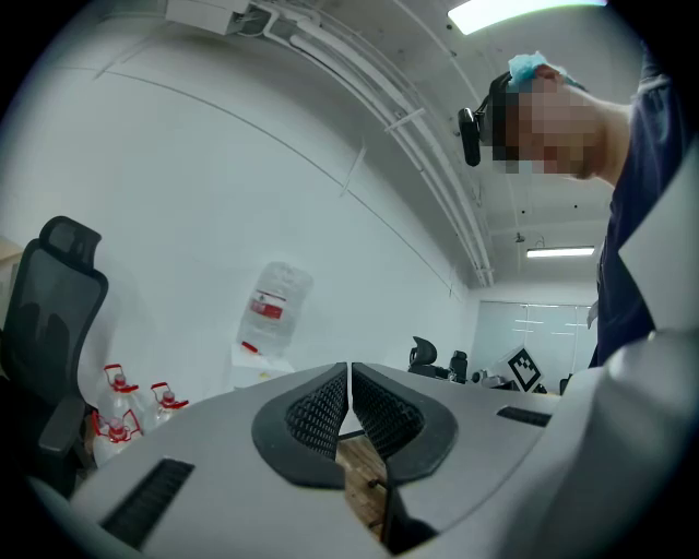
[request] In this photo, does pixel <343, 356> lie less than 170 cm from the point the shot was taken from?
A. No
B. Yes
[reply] B
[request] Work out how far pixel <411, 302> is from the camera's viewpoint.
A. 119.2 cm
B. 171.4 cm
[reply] B
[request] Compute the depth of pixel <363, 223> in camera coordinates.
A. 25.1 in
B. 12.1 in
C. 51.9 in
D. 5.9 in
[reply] C
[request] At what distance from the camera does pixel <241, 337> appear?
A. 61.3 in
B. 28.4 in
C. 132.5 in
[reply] B
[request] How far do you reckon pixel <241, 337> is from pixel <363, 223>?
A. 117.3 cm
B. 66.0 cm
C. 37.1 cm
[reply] A
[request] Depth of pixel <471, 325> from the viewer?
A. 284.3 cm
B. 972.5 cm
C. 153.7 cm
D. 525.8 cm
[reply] A
